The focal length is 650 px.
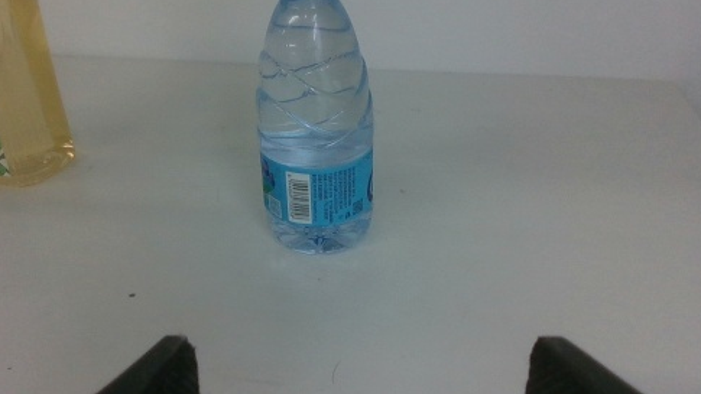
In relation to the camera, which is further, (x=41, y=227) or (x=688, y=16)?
(x=688, y=16)

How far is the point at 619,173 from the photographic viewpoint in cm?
48.0

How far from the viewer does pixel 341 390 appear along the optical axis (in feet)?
1.010

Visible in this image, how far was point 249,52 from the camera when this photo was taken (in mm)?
651

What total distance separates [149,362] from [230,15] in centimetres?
57.5

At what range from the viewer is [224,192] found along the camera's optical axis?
0.456m

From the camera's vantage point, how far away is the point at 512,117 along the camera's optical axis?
1.828ft

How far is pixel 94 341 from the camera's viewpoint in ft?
1.094

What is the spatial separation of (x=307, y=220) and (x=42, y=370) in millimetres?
155

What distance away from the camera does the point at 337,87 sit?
33.3 cm

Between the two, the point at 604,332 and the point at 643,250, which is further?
the point at 643,250

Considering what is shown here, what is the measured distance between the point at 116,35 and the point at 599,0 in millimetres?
459

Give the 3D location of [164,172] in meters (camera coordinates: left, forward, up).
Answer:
(0.137, 0.479, 0.018)

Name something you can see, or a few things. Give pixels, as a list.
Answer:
- water bottle (318, 119)

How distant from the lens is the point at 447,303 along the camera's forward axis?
36.0 centimetres

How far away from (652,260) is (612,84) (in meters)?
0.274

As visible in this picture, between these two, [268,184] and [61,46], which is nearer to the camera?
[268,184]

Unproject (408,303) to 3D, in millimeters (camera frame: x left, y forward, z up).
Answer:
(-32, 360, -59)
